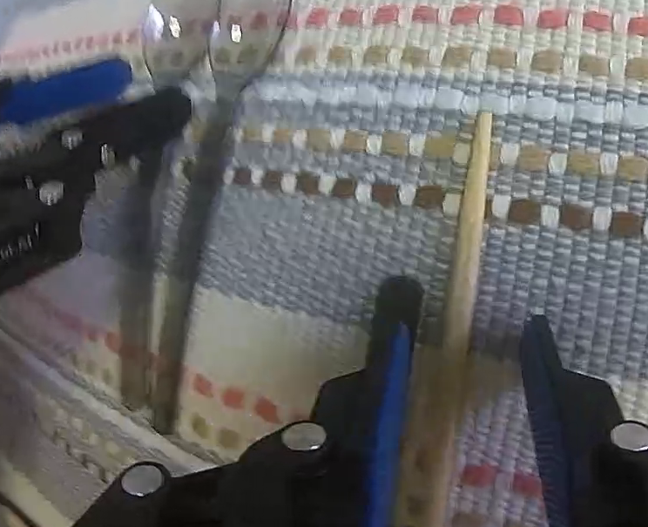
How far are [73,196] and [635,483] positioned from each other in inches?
5.76

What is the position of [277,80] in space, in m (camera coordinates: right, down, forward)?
(-0.017, -0.060, 0.172)

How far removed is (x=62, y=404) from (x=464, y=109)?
0.677 ft

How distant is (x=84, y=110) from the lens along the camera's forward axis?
202mm

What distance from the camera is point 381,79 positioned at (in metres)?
0.152

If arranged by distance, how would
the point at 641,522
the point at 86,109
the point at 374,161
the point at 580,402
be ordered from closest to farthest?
the point at 641,522, the point at 580,402, the point at 374,161, the point at 86,109

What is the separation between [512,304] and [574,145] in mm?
44

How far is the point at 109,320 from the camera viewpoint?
20.1 centimetres

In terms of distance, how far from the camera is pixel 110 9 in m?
0.237

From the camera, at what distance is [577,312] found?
11.9cm

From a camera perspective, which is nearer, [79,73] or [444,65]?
[444,65]

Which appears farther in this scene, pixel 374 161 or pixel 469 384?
pixel 374 161

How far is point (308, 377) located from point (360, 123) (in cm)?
7.5

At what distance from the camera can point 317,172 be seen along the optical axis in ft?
0.522

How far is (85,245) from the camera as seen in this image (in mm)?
215

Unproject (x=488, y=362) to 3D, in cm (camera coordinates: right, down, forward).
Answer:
(4.0, 2.5, 12.8)

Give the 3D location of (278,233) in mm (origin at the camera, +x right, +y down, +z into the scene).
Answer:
(-14, -9, 163)

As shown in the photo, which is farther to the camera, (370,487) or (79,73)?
(79,73)

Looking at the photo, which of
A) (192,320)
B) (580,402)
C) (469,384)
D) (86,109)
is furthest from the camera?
(86,109)

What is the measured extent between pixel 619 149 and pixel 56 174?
0.153 meters

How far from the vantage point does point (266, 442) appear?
0.273 ft

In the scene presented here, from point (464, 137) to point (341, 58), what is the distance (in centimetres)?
5.0

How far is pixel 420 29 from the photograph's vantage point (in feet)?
0.486
